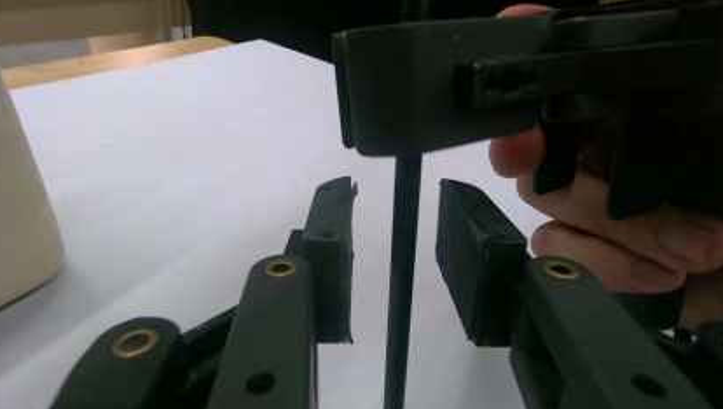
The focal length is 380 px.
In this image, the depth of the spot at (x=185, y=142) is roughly 309mm.
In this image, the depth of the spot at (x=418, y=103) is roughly 72mm.
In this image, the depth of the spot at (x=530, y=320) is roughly 72mm.
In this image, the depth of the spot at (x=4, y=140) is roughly 138mm.
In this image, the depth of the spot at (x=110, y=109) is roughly 329mm.
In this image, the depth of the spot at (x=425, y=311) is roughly 216mm.
